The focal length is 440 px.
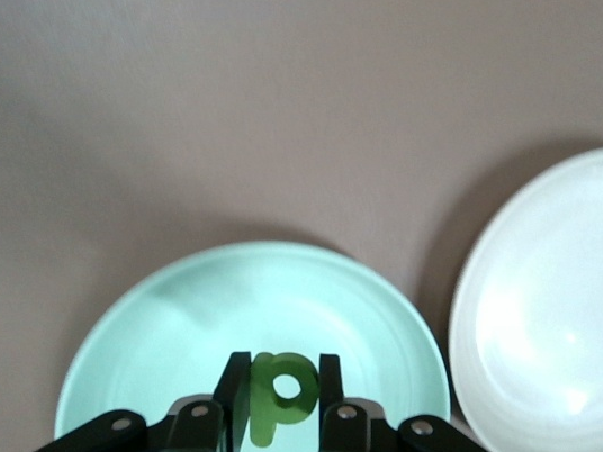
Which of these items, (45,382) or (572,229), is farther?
(572,229)

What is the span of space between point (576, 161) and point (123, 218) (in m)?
0.24

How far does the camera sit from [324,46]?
0.23 m

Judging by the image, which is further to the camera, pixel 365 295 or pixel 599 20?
pixel 599 20

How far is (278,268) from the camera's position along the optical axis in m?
0.22

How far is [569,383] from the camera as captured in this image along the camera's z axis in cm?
27.2

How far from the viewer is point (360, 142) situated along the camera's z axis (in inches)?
9.28

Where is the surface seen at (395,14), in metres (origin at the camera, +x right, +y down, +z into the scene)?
(0.050, -0.112, 0.229)

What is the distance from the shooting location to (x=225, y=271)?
21.8 centimetres

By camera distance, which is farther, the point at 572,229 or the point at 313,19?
the point at 572,229

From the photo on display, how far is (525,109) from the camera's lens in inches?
9.74

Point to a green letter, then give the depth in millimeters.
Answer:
(287, 387), 231 millimeters

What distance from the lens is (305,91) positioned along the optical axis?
228 millimetres

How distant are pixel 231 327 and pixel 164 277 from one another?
50 mm

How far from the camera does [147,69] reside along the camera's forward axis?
8.47 inches

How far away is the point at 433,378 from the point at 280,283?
96 millimetres

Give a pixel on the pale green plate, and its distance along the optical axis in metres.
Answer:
[228, 308], 0.229 metres

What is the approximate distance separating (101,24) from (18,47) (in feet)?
0.13

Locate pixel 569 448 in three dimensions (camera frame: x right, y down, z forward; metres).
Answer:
(0.172, 0.143, 0.273)
